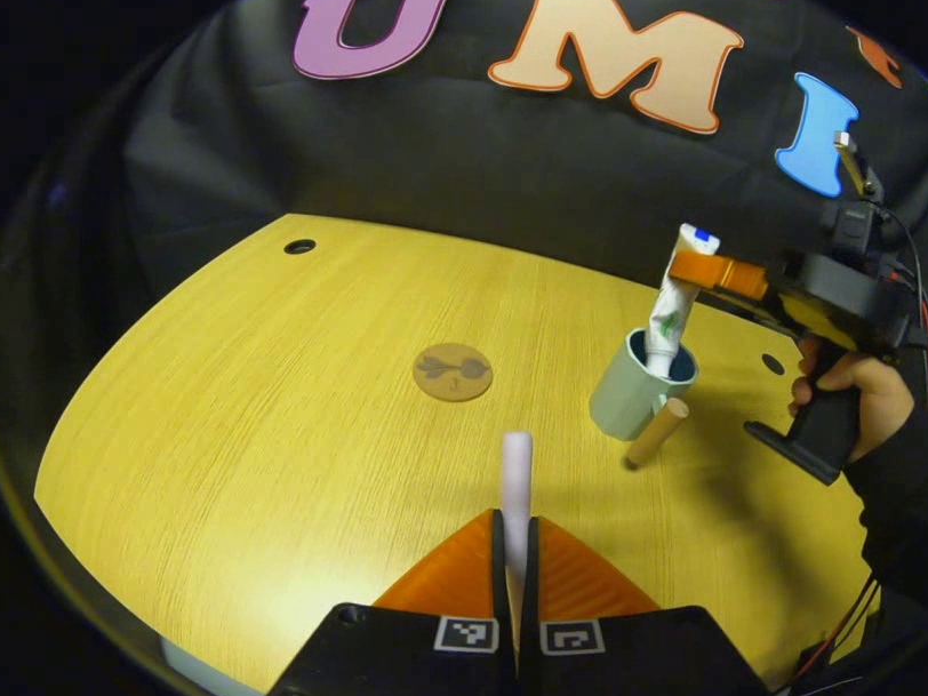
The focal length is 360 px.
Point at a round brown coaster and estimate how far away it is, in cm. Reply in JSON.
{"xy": [453, 370], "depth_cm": 39.8}
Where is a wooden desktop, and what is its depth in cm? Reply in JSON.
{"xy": [281, 455], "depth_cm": 26.6}
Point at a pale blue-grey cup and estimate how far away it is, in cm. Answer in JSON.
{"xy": [630, 392], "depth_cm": 33.9}
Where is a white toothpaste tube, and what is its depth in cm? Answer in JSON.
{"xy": [671, 309], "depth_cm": 29.4}
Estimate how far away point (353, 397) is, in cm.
33.6
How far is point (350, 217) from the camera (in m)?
0.573
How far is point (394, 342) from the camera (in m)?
0.406
